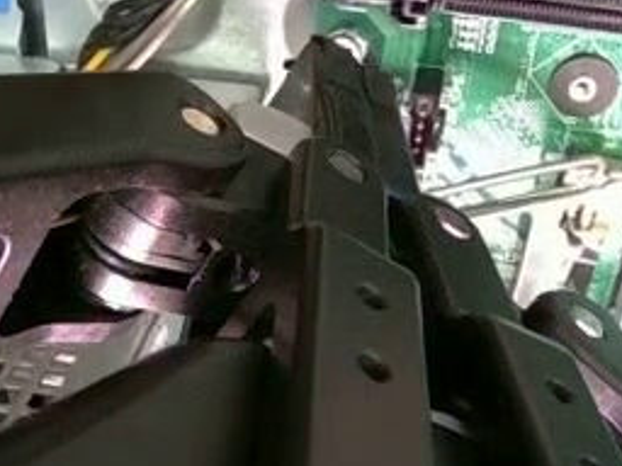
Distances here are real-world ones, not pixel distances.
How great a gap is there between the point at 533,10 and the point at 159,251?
0.083m

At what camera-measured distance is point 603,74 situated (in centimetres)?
17.5

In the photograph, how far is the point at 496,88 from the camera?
18.0 centimetres

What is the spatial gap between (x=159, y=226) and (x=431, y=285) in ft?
0.114

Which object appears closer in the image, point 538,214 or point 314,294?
point 314,294

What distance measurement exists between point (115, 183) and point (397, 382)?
0.040 metres

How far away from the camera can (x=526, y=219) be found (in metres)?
0.193

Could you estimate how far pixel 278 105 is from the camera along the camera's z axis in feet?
0.547

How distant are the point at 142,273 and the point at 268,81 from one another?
8.8cm

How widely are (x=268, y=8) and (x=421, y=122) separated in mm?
38

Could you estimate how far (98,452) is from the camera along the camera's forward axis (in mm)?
72

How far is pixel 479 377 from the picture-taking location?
105mm

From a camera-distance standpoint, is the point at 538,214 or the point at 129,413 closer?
the point at 129,413

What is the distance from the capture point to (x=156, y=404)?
80 millimetres

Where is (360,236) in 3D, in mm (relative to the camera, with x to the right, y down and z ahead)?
(6, 1, 118)

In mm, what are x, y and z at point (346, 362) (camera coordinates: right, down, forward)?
(3, 12, 87)

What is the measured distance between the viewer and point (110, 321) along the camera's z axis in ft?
0.379

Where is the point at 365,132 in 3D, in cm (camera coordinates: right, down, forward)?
(0.8, -1.6, 15.2)

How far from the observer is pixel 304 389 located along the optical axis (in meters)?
0.081
